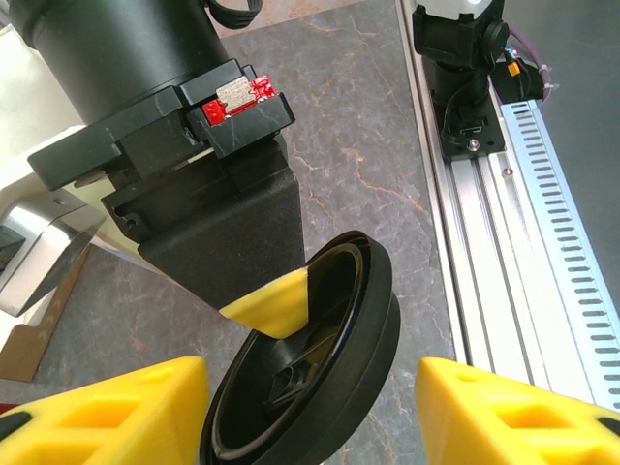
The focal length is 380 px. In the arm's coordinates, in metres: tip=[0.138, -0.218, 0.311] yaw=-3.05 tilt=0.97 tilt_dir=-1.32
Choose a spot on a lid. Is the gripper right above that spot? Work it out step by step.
Lid: at (327, 387)
Spot straight below the gripper: (314, 377)
Error right in the image ≈ 0.004 m
Error up in the image ≈ -0.002 m
Image right, in the arm's axes = (cos(yaw), sin(yaw)) = (cos(-3.05), sin(-3.05)) = (-0.996, -0.091)
Image up, in the arm's axes = (-sin(yaw), cos(yaw)) = (0.091, -0.996)
Move = error right × image right + error up × image up = 0.004 × (-0.996, -0.091) + (-0.002) × (0.091, -0.996) = (-0.004, 0.002) m
Target = tip + move = (0.138, -0.218) + (-0.004, 0.002) = (0.134, -0.216) m
Distance to move = √((-0.004)² + 0.002²) = 0.004 m
Lined up (within 0.02 m)? 0.004 < 0.02, so yes
